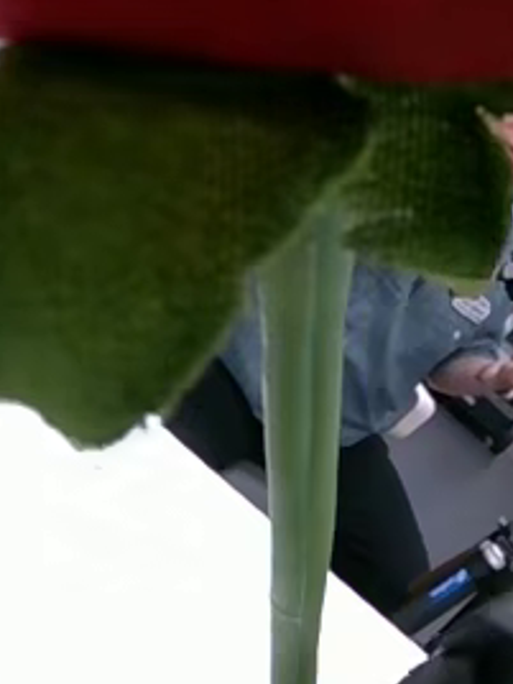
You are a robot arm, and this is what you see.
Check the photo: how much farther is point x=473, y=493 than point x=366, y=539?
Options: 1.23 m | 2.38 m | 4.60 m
2.38 m
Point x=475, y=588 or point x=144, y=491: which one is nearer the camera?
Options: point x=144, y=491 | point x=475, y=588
point x=144, y=491
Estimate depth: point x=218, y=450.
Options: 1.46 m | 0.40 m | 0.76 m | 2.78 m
1.46 m
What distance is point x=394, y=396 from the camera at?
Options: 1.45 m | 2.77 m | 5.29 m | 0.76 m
1.45 m
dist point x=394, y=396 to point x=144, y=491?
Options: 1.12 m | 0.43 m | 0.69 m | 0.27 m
0.69 m
